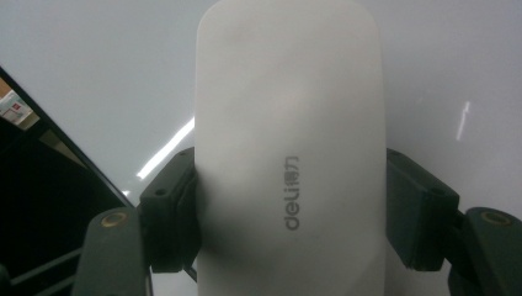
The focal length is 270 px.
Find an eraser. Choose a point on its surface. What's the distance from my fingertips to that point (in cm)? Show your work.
Where the fingertips would meet: at (283, 165), depth ≈ 11.4 cm
Eraser: at (289, 153), depth ≈ 8.5 cm
Forward = object depth − fingertip depth = 8.5 − 11.4 = -2.9 cm
Right of the fingertips ≈ 0.0 cm
Down from the fingertips ≈ -0.6 cm
Straight-line distance = √(forward² + right² + down²) = √((-2.9)² + 0.0² + (-0.6)²) = 3.0 cm
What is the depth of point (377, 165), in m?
0.086
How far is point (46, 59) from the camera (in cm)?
11.8
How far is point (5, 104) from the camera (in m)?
1.274
